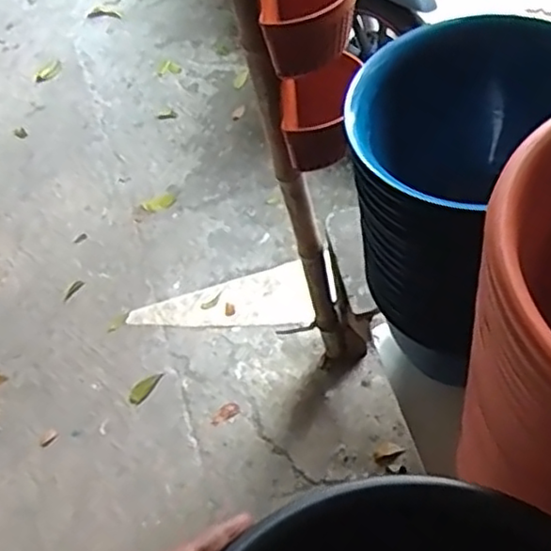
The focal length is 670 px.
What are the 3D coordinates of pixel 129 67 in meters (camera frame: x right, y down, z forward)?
(-0.509, -0.732, 2.352)

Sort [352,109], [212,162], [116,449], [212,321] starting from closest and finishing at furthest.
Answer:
[352,109] → [116,449] → [212,321] → [212,162]

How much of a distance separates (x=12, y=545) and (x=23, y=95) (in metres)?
1.40

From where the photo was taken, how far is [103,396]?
161.2 centimetres

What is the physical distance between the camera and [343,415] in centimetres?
148.9

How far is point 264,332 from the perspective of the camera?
5.415 feet

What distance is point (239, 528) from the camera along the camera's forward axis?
447mm

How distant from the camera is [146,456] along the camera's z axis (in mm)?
1527

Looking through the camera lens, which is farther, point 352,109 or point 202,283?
point 202,283

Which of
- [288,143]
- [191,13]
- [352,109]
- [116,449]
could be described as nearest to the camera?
[352,109]

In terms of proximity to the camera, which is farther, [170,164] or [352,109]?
[170,164]

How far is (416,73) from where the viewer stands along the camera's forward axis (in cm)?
73.8

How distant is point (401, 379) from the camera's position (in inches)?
40.18

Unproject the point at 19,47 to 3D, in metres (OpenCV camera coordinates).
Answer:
(-0.972, -0.875, 2.598)

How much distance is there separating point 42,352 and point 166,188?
57.0 cm

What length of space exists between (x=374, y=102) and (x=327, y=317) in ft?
2.39

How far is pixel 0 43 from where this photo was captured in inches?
101.03

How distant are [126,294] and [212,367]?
0.32 m

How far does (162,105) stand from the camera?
2209 mm

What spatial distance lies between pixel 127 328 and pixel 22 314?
0.912 feet

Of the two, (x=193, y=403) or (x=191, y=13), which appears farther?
(x=191, y=13)

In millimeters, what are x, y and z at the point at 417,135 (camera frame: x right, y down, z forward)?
(169, -166, 773)

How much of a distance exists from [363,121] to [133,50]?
1.89 metres
